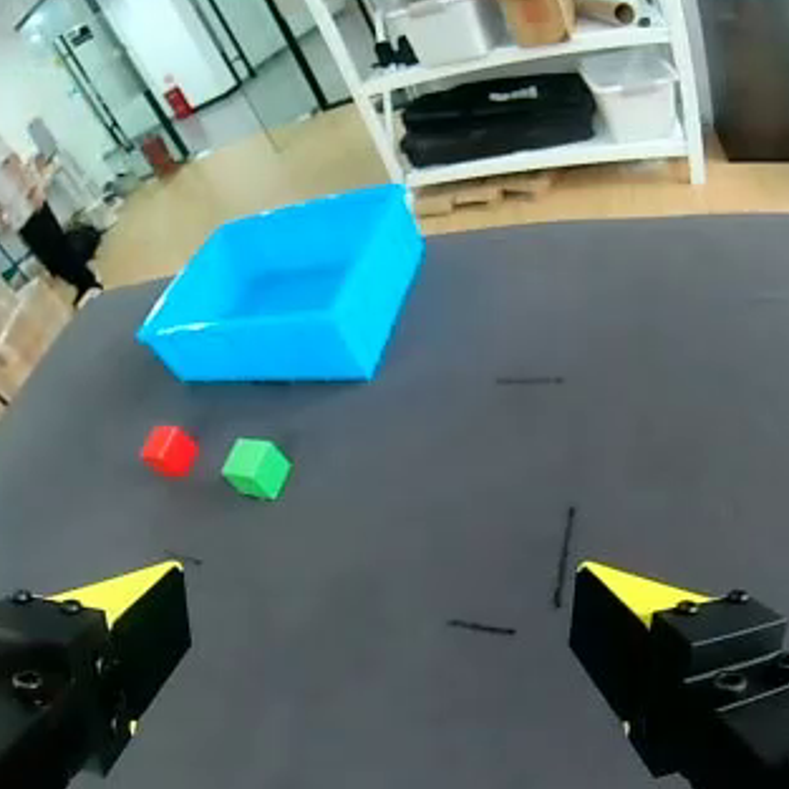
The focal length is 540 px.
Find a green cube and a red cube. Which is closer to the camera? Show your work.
Green cube: at (255, 470), depth ≈ 34.6 cm
Red cube: at (170, 449), depth ≈ 40.2 cm
Comparison: 34.6 < 40.2
Closer to the camera: green cube
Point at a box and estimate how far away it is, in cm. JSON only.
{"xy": [260, 341], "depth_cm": 39.8}
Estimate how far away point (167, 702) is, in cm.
27.8
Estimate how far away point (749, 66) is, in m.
1.221
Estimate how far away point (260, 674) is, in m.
0.276
